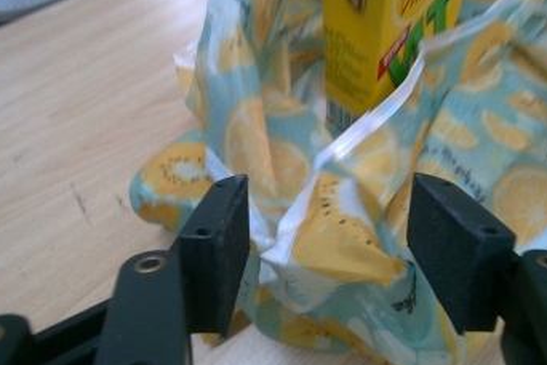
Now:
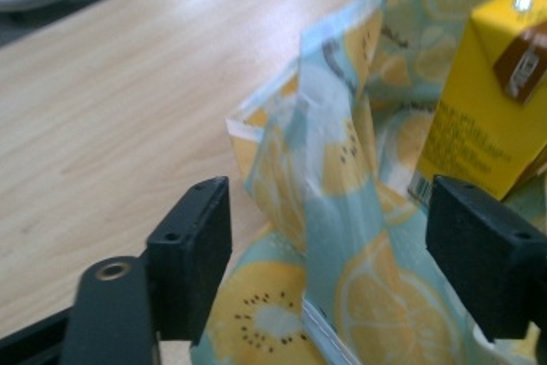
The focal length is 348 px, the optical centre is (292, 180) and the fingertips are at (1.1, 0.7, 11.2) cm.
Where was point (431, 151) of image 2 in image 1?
[328, 72]
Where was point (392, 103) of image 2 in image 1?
[316, 52]
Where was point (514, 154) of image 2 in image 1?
[369, 54]
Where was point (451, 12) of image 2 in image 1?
out of view
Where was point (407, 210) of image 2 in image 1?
[302, 109]
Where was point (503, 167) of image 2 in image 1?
[367, 68]
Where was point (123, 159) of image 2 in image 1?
[100, 105]
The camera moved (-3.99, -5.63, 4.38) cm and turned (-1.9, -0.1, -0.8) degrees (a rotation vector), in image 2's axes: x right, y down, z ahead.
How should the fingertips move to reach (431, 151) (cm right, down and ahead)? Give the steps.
Same point in image 1: (328, 72)
Lens distortion: small
With the camera's turn undone = (328, 72) rotated by (1.9, 0.1, 0.8) degrees = (331, 60)
Shift in x = 331 - 431 = -100 px
Pixels from centre = 331 - 292 = 39 px
Depth = (focal length · move right - pixels from centre · move ahead) / shift = (348 · (-3.99) - 39 · 4.38) / (-100) = (-1388.52 - 170.82) / (-100) = -1559.34 / (-100) = 15.6 cm
Right of the camera = (x - centre x) · depth / focal length = (431 - 292) · 15.6 / 348 = 6.2 cm
Down from the camera = (y - centre y) · depth / focal length = (151 - 180) · 15.6 / 348 = -1.3 cm
From the fingertips = (right, down, depth) - fingertips = (6.2, -1.3, 15.6) - (1.1, 0.7, 11.2) = (5.1, -2.0, 4.4) cm
Between the fingers? no
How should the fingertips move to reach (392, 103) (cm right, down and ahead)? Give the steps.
Same point in image 1: (316, 52)
Lens distortion: small
With the camera's turn undone = (316, 52) rotated by (1.9, 0.1, 0.8) degrees = (319, 39)
Shift in x = 319 - 392 = -73 px
Pixels from centre = 319 - 292 = 27 px
Depth = (focal length · move right - pixels from centre · move ahead) / shift = (348 · (-3.99) - 27 · 4.38) / (-73) = (-1388.52 - 118.26) / (-73) = -1506.78 / (-73) = 20.6 cm
Right of the camera = (x - centre x) · depth / focal length = (392 - 292) · 20.6 / 348 = 5.9 cm
Down from the camera = (y - centre y) · depth / focal length = (103 - 180) · 20.6 / 348 = -4.6 cm
From the fingertips = (right, down, depth) - fingertips = (5.9, -4.6, 20.6) - (1.1, 0.7, 11.2) = (4.8, -5.3, 9.4) cm
Between the fingers? no
